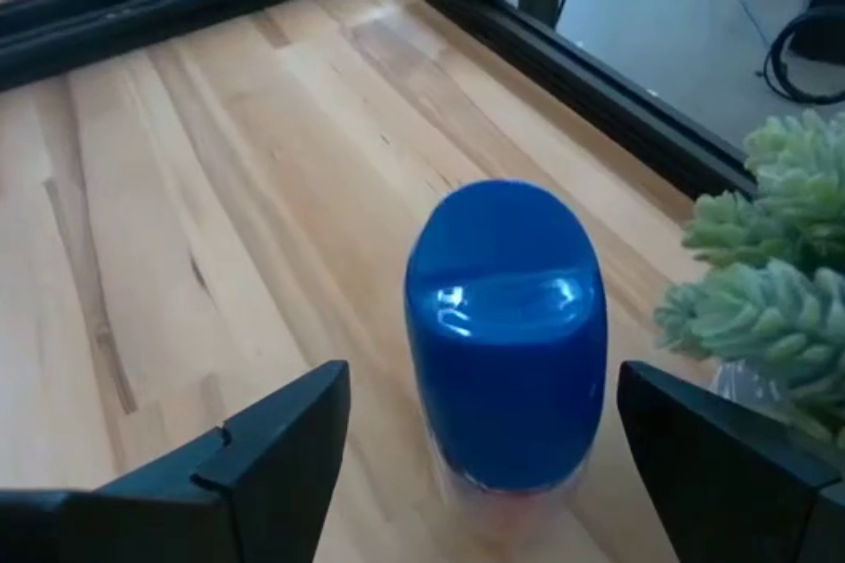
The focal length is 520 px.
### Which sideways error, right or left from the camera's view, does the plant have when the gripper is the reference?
Right.

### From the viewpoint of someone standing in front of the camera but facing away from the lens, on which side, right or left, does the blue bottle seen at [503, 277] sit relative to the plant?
Left.

